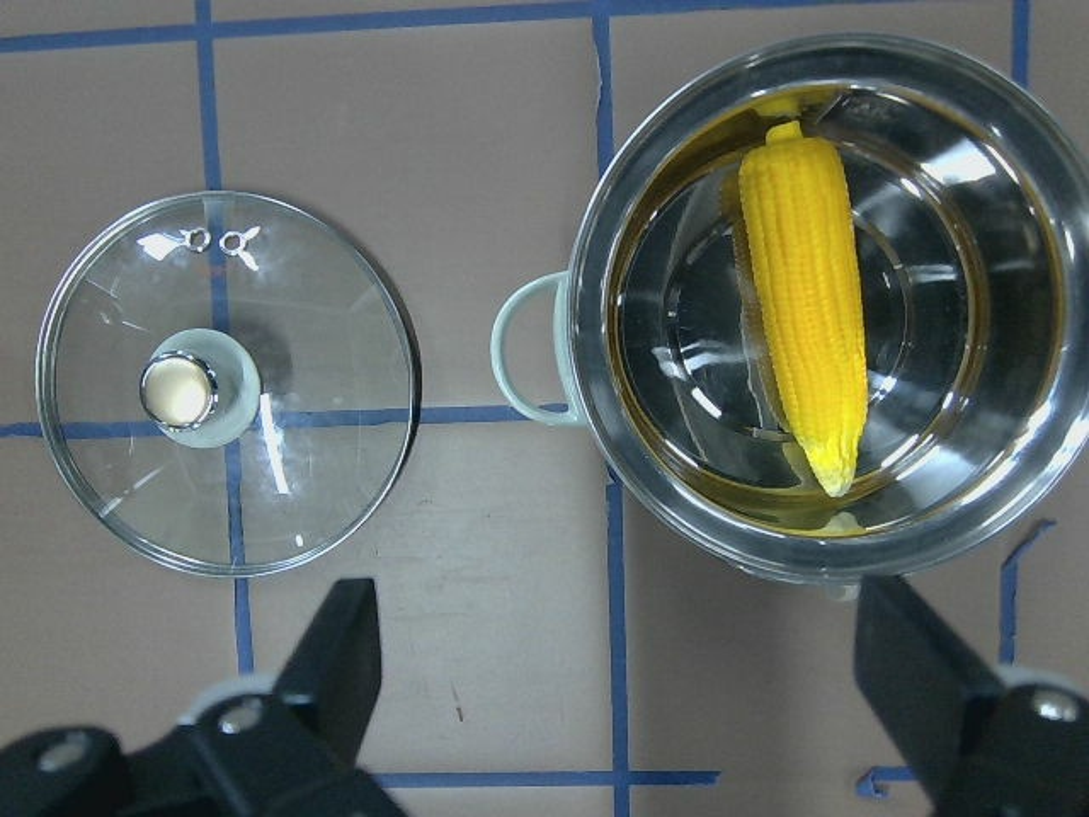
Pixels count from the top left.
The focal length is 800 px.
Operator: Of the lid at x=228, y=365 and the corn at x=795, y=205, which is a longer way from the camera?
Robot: lid
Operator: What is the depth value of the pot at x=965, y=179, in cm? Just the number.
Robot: 37.4
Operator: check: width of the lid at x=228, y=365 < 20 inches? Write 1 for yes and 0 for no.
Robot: 1
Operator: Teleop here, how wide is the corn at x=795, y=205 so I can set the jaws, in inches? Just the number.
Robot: 1.9
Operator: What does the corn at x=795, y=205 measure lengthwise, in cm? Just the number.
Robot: 18.6
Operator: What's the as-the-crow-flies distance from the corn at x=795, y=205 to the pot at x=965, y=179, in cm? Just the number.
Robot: 8.0
